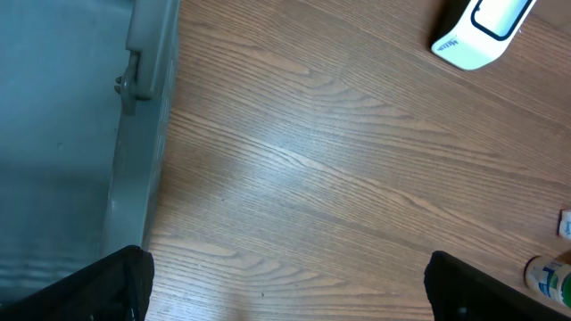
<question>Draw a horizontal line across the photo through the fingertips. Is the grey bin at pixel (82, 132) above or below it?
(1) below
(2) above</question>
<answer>2</answer>
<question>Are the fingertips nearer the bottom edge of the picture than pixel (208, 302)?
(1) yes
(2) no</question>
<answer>2</answer>
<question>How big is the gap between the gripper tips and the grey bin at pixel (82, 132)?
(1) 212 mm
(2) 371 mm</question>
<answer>2</answer>
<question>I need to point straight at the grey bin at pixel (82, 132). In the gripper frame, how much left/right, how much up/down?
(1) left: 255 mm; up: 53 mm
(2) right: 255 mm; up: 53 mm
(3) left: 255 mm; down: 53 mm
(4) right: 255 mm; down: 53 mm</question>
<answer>3</answer>
